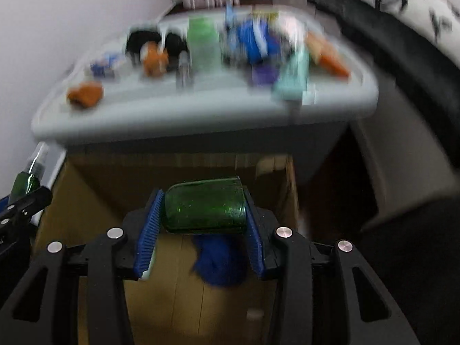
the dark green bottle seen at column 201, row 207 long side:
4 cm
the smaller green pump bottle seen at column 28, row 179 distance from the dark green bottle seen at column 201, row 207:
16 cm
